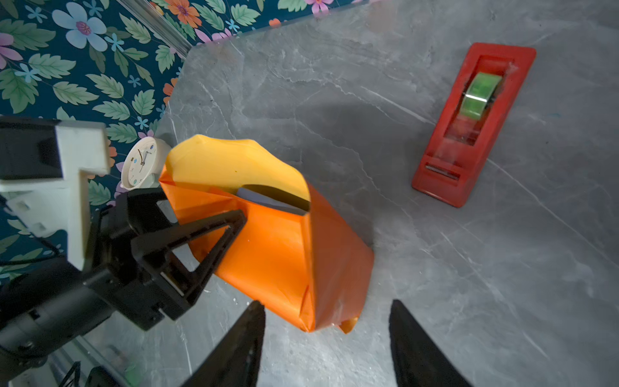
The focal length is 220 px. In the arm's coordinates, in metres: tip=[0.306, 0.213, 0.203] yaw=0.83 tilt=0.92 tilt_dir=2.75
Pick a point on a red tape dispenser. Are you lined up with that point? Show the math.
Red tape dispenser: pixel (495, 66)
Where the gripper would land if it went straight down: (386, 293)
Gap right in the picture ≈ 0.138 m
Gap up in the picture ≈ 0.201 m
Picture right, in the arm's axes = (cos(yaw), sin(yaw)) = (cos(0.83), sin(0.83)) = (0.675, 0.738)
Picture up, in the arm's axes = (-sin(yaw), cos(yaw)) = (-0.738, 0.675)
Move = gap right × picture right + gap up × picture up = 0.138 × (0.675, 0.738) + 0.201 × (-0.738, 0.675) = (-0.055, 0.238) m
Goal = tip + move = (0.306, 0.213) + (-0.055, 0.238) = (0.251, 0.451) m
Distance to move = √((-0.055)² + 0.238²) = 0.244 m
Lined up (within 0.02 m)? 0.244 ≥ 0.02, so no
